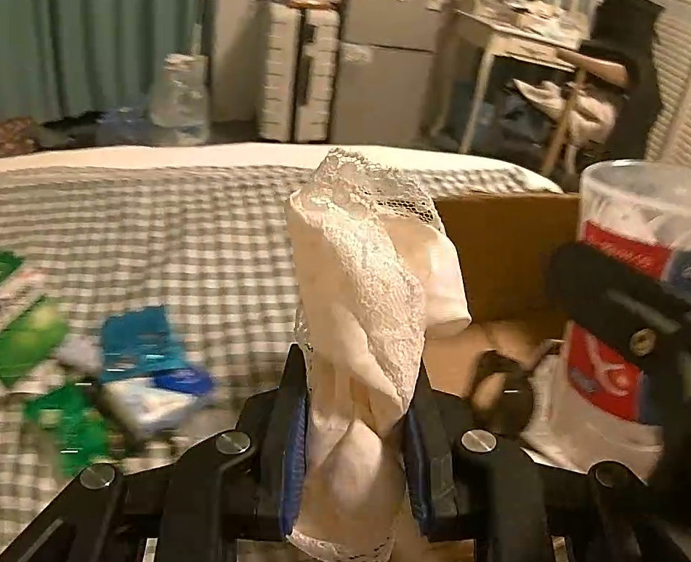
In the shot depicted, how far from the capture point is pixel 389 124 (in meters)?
1.896

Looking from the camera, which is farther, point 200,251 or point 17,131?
point 17,131

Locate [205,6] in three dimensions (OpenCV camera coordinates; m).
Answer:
(-0.654, -1.243, 1.703)

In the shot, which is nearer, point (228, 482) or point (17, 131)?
point (228, 482)

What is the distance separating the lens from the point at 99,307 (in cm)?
37.8

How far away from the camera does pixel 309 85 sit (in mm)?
1658

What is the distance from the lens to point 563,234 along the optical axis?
0.363 m

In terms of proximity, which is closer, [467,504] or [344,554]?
[467,504]

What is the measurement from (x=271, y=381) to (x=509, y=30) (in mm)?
1826

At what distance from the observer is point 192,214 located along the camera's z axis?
18.85 inches

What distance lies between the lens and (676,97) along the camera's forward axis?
5.602 ft

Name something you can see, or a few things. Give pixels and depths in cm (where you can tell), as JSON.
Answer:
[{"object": "checked bedspread", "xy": [151, 219], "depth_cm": 46.8}, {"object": "cream lace cloth", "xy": [369, 299]}]

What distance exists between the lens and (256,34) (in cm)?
180.9

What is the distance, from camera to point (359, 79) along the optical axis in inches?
66.46

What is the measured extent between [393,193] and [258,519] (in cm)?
7.7

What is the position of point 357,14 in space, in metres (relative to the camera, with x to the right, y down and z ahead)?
(0.043, -1.023, 1.507)

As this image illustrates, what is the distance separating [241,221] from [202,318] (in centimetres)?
13.5

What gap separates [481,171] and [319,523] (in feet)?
2.000
